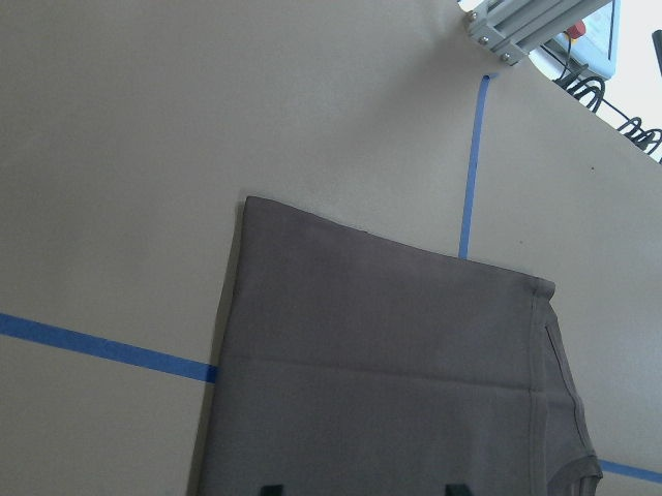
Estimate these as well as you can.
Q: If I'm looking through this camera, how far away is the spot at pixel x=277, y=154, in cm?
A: 35 centimeters, roughly.
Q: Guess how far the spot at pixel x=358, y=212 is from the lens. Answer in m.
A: Close to 0.38 meters.
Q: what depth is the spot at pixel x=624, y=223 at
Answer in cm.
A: 59 centimeters or so.
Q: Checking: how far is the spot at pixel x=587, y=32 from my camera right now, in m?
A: 0.76 meters from the camera.
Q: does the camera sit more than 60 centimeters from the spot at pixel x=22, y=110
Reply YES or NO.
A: NO
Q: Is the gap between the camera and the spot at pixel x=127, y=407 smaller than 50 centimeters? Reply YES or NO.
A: YES
